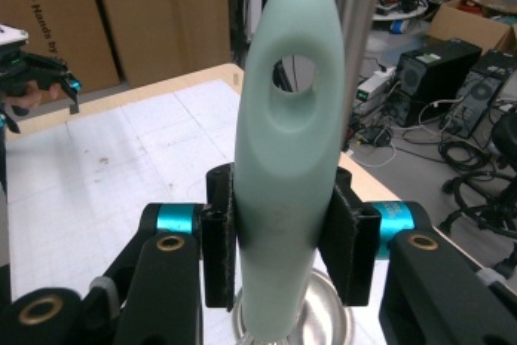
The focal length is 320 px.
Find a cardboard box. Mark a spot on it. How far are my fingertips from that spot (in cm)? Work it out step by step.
Where the fingertips would meet: pixel (267, 197), depth ~ 11.2 cm
Cardboard box: pixel (168, 33), depth ~ 206.5 cm
Ahead = object depth - fingertip depth = 206.5 - 11.2 = 195.3 cm
Right of the fingertips ~ -47.9 cm
Down from the fingertips ~ -93.4 cm
Straight-line distance = sqrt(ahead**2 + right**2 + down**2) = sqrt(195.3**2 + (-47.9)**2 + (-93.4)**2) = 221.7 cm
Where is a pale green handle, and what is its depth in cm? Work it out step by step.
Location: (288, 134)
Opposite edges: (235, 163), (333, 175)
Apparent size = sqrt((333 - 235)**2 + (175 - 163)**2) = 99 px
True size ~ 2.4 cm
Depth = focal length * true size / apparent size = 320 * 2.4 / 99 = 7.8 cm
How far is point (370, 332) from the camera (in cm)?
38.2
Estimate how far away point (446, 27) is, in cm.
218.3
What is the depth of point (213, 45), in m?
2.294
